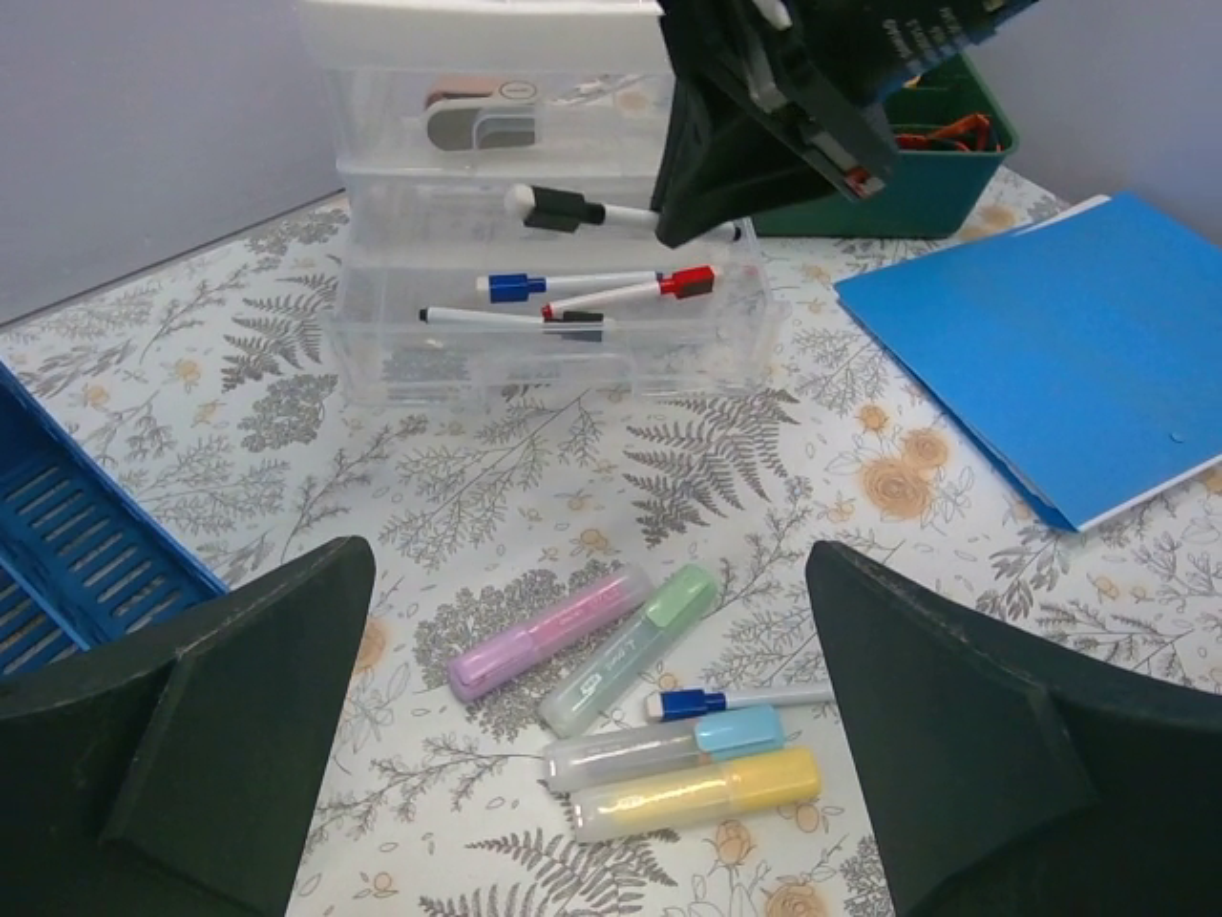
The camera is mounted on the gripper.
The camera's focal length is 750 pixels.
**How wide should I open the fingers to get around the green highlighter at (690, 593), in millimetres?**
24

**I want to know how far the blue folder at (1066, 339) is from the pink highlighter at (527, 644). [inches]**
17.6

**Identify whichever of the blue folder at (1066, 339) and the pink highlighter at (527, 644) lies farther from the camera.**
blue folder

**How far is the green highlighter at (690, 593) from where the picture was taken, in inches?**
15.9

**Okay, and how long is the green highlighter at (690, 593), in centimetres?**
11.6

